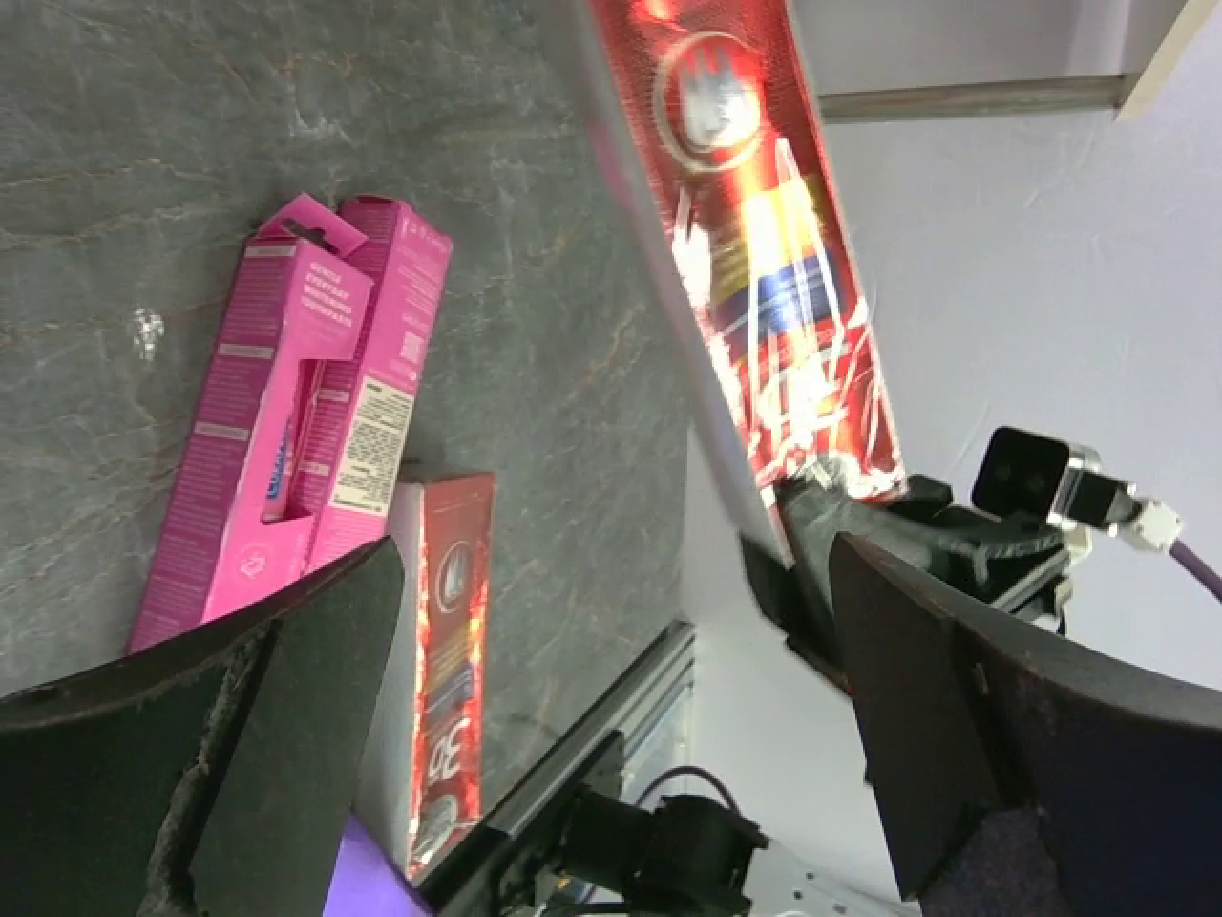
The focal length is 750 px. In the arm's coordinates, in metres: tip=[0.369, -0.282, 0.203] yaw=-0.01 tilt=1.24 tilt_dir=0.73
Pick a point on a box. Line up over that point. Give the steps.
Box: pixel (346, 476)
Where the gripper would land: (55, 474)
Offset right in the picture ≈ 0.089 m
Offset up in the picture ≈ -0.014 m
Picture right, in the arm's axes = (cos(yaw), sin(yaw)) = (cos(-0.01), sin(-0.01)) = (1.000, -0.010)
Picture up, in the arm's axes = (-sin(yaw), cos(yaw)) = (0.010, 1.000)
Move = offset right × picture right + offset up × picture up = 0.089 × (1.000, -0.010) + (-0.014) × (0.010, 1.000) = (0.089, -0.015) m
New position = tip + move = (0.369, -0.282) + (0.089, -0.015) = (0.458, -0.297) m
Length of the move = √(0.089² + (-0.015)²) = 0.090 m
Lined up before the move (within 0.02 m)? 0.090 ≥ 0.02, so no
